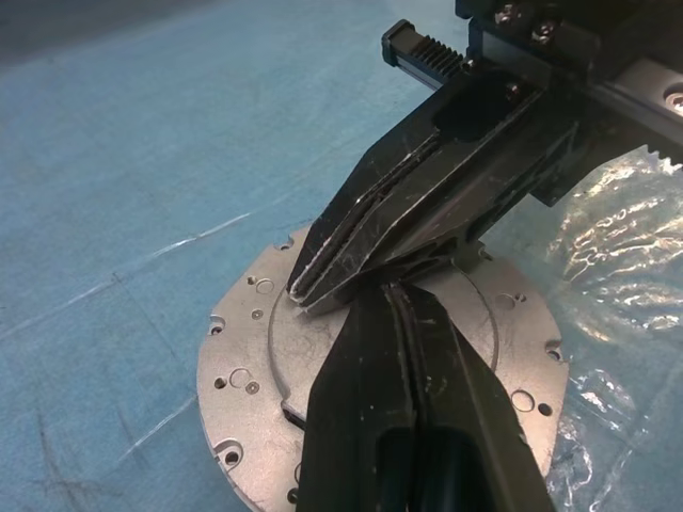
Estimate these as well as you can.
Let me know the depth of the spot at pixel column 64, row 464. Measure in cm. 12.5 cm
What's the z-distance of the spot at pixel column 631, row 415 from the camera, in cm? 12.6 cm
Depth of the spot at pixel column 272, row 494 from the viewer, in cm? 8.7 cm
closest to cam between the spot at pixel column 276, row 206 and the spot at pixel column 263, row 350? the spot at pixel column 263, row 350
